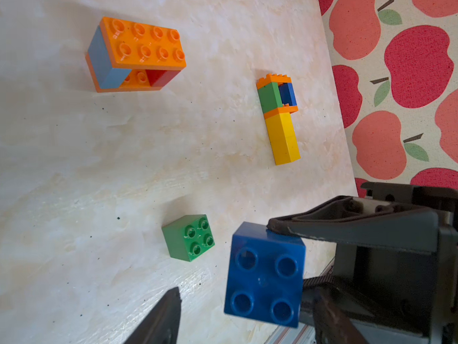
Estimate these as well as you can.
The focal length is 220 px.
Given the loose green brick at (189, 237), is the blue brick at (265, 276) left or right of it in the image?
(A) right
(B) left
(A) right
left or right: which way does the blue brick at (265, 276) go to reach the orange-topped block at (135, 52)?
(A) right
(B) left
(B) left
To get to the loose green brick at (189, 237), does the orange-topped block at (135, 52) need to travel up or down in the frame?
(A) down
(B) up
(A) down
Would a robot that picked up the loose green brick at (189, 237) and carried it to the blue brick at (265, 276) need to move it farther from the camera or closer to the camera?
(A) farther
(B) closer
(B) closer
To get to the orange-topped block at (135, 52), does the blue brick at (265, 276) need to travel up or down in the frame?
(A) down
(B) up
(B) up
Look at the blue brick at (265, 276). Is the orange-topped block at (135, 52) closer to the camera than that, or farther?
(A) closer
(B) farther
(B) farther
